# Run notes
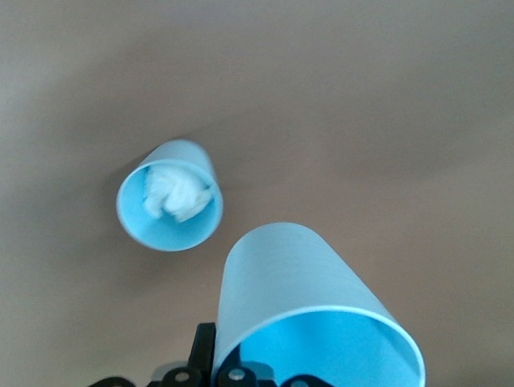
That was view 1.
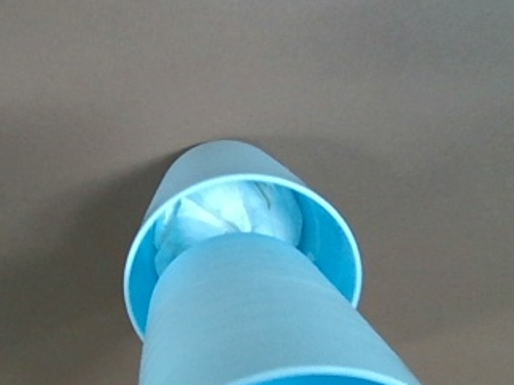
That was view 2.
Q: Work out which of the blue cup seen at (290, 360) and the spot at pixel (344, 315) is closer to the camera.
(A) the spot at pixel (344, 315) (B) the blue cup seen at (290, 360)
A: B
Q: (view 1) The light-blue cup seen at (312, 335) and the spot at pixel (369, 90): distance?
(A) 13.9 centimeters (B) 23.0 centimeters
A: B
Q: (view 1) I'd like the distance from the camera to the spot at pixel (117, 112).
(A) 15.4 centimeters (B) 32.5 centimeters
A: B
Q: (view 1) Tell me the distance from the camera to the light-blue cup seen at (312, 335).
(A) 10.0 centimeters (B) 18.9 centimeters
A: B
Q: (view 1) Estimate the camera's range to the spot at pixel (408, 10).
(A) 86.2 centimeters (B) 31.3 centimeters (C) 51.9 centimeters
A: B
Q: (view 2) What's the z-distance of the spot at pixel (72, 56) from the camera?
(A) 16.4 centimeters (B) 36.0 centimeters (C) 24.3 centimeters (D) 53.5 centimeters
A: C
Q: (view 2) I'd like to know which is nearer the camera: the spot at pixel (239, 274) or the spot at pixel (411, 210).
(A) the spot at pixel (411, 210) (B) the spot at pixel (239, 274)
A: B
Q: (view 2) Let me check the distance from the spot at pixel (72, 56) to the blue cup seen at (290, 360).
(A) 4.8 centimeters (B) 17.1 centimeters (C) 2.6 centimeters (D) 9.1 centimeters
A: B
